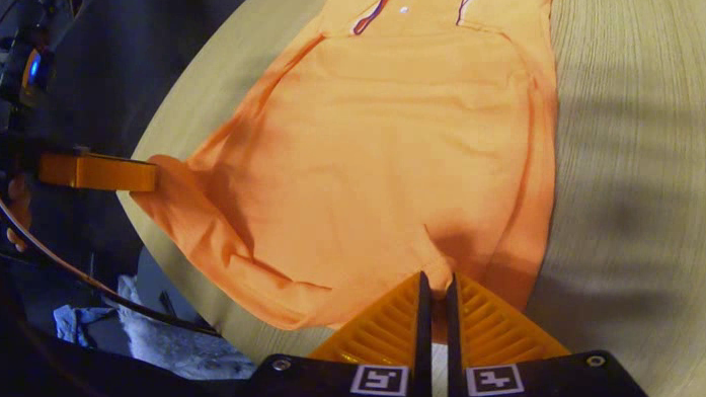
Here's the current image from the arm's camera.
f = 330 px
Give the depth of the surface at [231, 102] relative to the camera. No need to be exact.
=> 38 centimetres
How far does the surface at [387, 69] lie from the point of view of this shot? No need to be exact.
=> 25 centimetres
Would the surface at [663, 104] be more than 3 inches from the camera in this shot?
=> yes
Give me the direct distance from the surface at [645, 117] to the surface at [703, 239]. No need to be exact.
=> 10 centimetres
